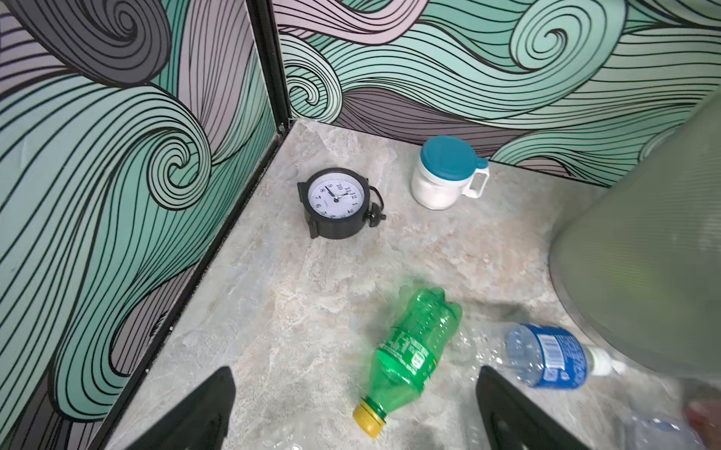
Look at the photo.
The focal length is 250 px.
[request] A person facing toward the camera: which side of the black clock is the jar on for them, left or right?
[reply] left
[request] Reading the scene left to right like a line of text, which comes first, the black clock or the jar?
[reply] the black clock
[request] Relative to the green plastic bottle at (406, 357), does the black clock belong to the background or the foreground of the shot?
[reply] the background
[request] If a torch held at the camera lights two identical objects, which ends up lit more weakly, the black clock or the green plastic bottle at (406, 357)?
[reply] the black clock
